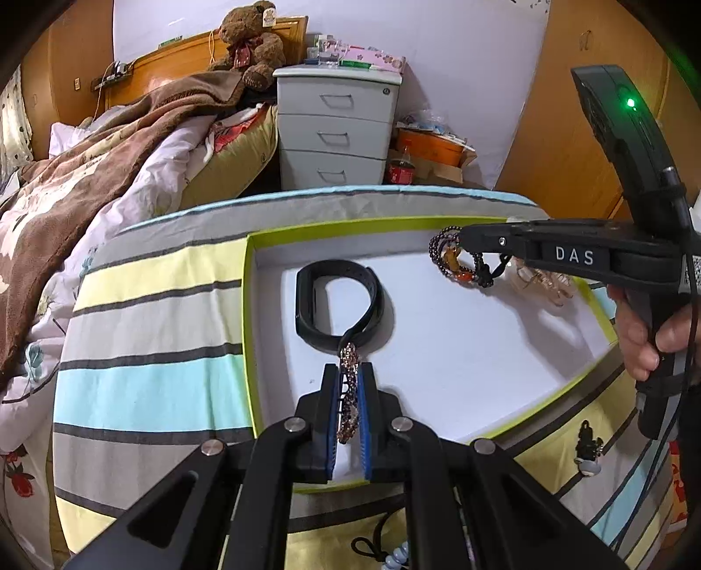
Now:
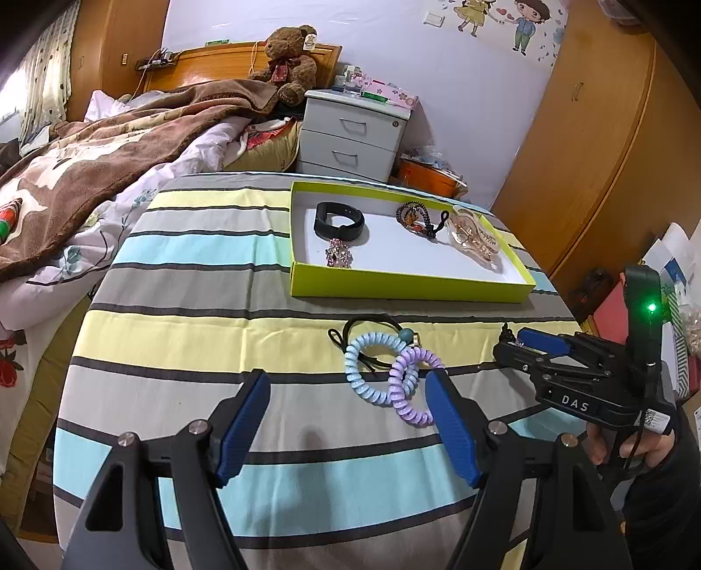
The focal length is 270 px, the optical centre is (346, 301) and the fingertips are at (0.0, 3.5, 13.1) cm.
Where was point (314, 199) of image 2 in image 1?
[292, 255]
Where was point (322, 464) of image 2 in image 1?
out of view
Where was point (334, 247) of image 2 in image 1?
[347, 367]
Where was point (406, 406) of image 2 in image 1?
out of view
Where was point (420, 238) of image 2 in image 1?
[470, 291]
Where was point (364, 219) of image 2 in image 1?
[382, 286]
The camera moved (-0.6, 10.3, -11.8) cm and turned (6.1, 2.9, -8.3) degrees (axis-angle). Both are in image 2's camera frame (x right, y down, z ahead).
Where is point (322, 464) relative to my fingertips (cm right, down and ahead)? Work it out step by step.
Same point in image 1: out of view, so can't triangulate
Depth by eye ≈ 13.6 cm
Right of the camera ≈ -1.4 cm
Down from the camera ≈ 9.4 cm
Offset = (right, down, depth) − fingertips = (-1.4, 9.4, 13.6) − (0.0, 3.5, 13.1) = (-1.4, 5.9, 0.5) cm
Would closing now pinch that exact spot? no
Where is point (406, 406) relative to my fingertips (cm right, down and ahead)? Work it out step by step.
Same point in image 1: out of view, so can't triangulate
Depth by eye ≈ 16.3 cm
Right of the camera ≈ 3.9 cm
Down from the camera ≈ 6.8 cm
Offset = (right, down, depth) − fingertips = (3.9, 6.8, 16.3) − (0.0, 3.5, 13.1) = (3.9, 3.3, 3.2) cm
Would closing now pinch that exact spot? no
